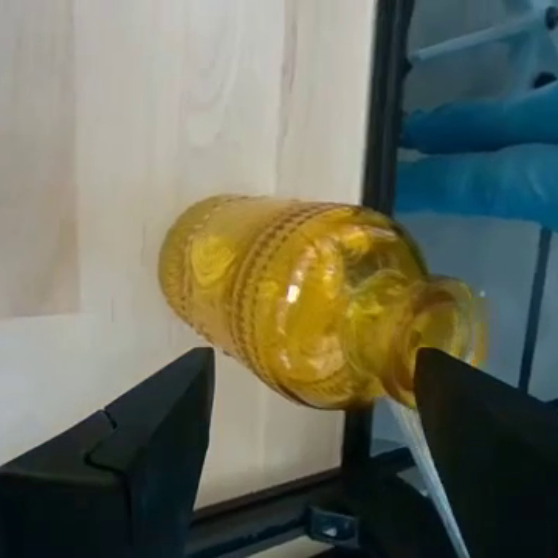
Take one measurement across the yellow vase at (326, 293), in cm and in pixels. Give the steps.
True size ≈ 5.9 cm
Opposite edges: (262, 380), (384, 216)
Apparent size = √((384 − 262)² + (380 − 216)²) = 204 px
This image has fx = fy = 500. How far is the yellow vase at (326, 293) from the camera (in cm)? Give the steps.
Depth = focal length × true size ÷ apparent size = 500 × 5.9 ÷ 204 = 14.5 cm
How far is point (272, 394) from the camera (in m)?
0.257
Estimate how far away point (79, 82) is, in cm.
18.4
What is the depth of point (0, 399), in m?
0.193
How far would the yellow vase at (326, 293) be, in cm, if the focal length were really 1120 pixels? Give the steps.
Depth = focal length × true size ÷ apparent size = 1120 × 5.9 ÷ 204 = 32.4 cm
